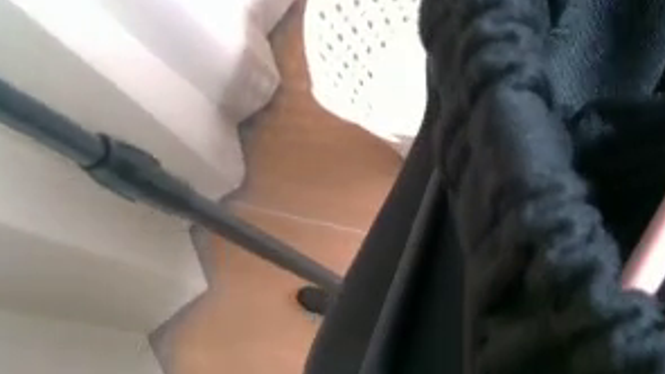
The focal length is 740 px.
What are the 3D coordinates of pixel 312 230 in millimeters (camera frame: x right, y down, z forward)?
(-29, 82, 1380)

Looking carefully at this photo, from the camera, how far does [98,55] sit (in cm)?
103.4

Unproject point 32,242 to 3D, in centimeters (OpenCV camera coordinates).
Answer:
(-36.6, 7.1, 100.0)

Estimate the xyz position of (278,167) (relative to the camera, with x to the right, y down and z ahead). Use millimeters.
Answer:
(-94, -36, 1452)

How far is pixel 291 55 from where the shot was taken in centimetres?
149.6

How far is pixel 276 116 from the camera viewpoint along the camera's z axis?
149.4cm

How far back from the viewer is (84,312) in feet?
3.892

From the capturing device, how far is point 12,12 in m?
0.903

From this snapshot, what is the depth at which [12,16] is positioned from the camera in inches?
35.68

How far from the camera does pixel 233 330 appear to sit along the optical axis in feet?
4.429

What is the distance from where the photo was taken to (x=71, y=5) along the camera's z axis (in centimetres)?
97.0

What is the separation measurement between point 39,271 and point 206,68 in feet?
1.333

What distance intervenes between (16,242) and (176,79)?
35.1cm

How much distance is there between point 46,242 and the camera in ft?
3.340
